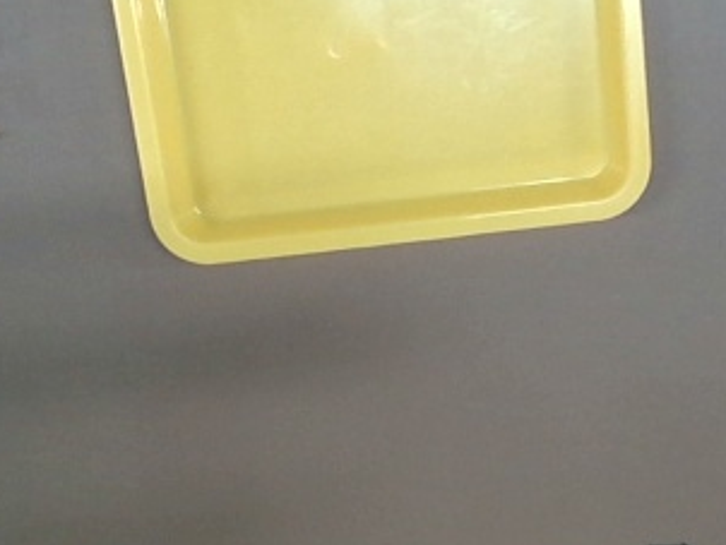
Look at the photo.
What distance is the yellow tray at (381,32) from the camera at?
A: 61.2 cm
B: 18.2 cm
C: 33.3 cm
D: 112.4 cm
A
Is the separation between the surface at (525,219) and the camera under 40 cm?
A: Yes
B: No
B
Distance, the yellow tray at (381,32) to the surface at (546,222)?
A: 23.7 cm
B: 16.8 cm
B
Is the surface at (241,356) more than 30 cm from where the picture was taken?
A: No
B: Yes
B
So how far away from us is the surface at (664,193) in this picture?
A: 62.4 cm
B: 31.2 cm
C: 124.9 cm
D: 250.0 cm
A
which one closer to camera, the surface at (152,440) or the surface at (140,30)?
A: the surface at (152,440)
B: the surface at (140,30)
B
